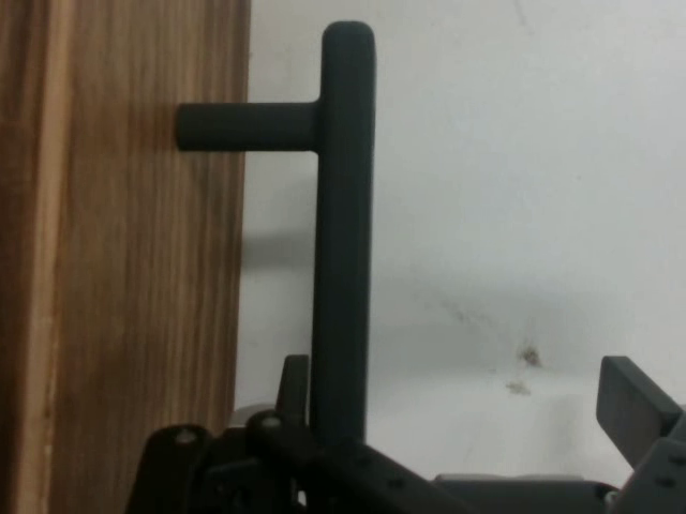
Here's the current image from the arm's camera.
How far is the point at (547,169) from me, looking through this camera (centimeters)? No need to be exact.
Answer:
24 centimeters.
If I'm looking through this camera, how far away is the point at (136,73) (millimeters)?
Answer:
163 millimeters.
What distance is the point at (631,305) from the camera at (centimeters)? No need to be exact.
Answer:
23 centimeters.
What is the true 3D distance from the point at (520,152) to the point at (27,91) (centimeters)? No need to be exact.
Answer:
17 centimeters.
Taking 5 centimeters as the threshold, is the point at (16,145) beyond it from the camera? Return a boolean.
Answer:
True
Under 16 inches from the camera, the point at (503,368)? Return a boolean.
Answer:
True
